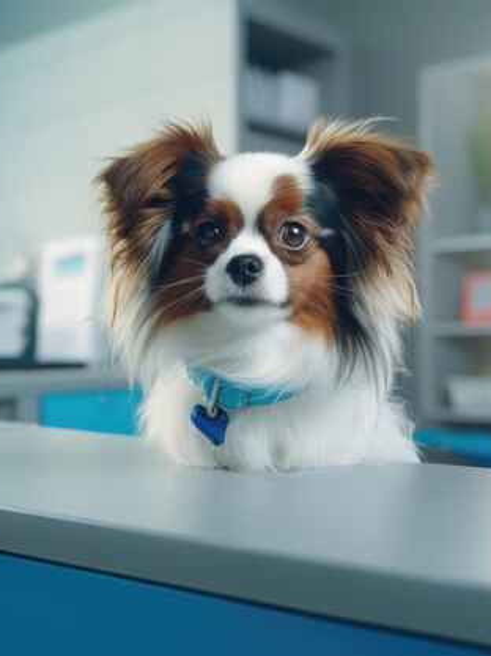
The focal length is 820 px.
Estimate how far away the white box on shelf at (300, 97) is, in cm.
400.4
